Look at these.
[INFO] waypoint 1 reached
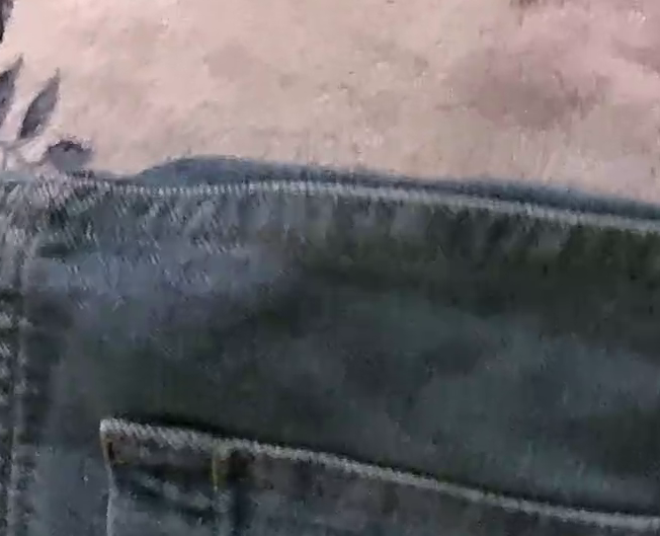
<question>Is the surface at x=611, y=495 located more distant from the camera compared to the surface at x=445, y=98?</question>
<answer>No</answer>
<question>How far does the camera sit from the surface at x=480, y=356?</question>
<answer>0.097 m</answer>
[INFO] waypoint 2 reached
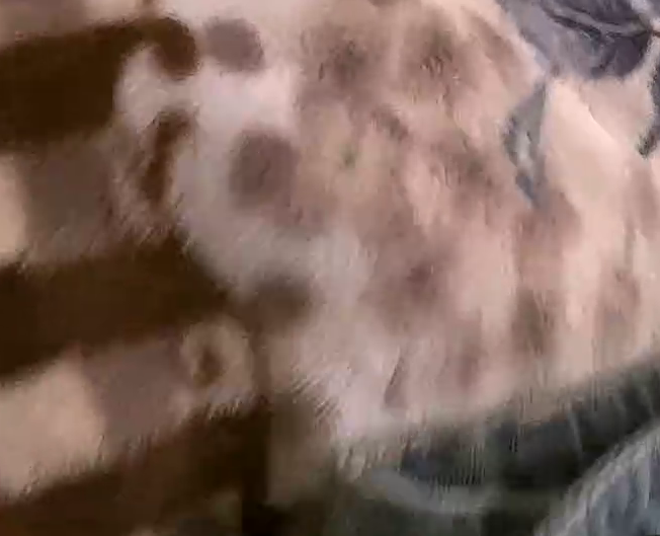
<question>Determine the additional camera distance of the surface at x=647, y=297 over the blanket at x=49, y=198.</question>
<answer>0.058 m</answer>
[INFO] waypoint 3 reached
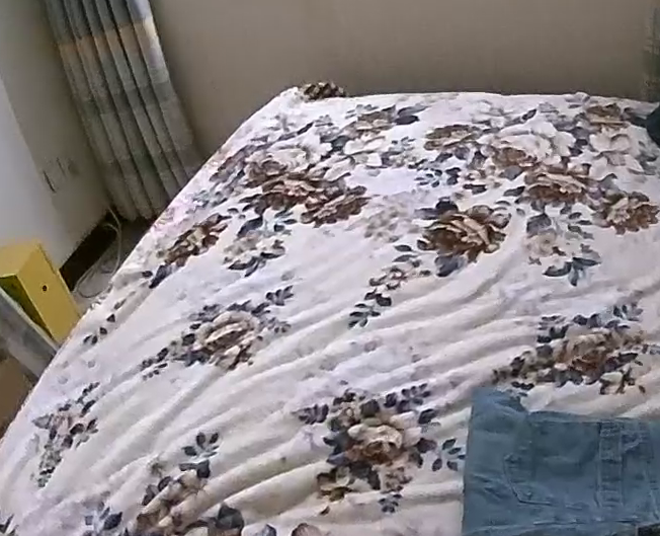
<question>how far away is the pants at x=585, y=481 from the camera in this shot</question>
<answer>0.649 m</answer>
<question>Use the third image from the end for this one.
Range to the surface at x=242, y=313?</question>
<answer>0.104 m</answer>
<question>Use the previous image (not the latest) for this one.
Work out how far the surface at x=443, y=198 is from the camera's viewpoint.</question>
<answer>0.139 m</answer>
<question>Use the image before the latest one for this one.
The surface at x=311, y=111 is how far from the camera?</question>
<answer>0.126 m</answer>
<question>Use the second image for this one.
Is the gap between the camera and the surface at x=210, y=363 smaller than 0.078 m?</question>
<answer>No</answer>
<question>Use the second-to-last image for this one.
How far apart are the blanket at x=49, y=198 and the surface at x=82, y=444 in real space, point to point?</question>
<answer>0.043 m</answer>
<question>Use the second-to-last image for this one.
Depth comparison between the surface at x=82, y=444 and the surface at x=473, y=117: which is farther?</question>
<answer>The surface at x=473, y=117</answer>
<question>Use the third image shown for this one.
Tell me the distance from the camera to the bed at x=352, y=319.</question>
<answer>0.996 m</answer>
